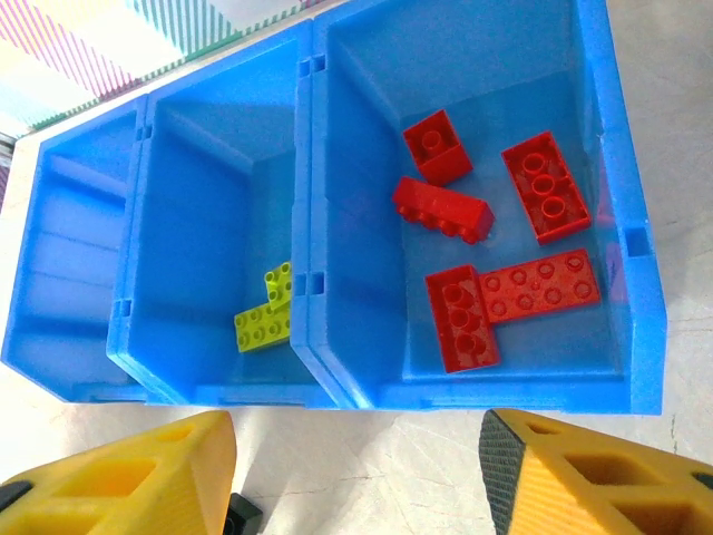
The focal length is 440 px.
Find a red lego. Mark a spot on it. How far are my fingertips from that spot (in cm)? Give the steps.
Where the fingertips would meet: at (358, 434), depth ≈ 9.3 cm
Red lego: at (550, 195), depth ≈ 26.8 cm
Forward = object depth − fingertip depth = 26.8 − 9.3 = 17.5 cm
Right of the fingertips ≈ 12.1 cm
Down from the fingertips ≈ -8.0 cm
Straight-line distance = √(forward² + right² + down²) = √(17.5² + 12.1² + (-8.0)²) = 22.7 cm
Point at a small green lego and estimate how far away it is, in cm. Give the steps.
Location: (279, 279)
Opposite edges: (277, 268), (277, 310)
Size in the image = 310 − 268 = 42 px
Real size ≈ 3.4 cm
Distance from the camera = focal length × real size ÷ size in the image = 440 × 3.4 ÷ 42 = 35.6 cm
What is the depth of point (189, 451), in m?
0.071
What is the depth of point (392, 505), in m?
0.295
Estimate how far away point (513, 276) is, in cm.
27.1
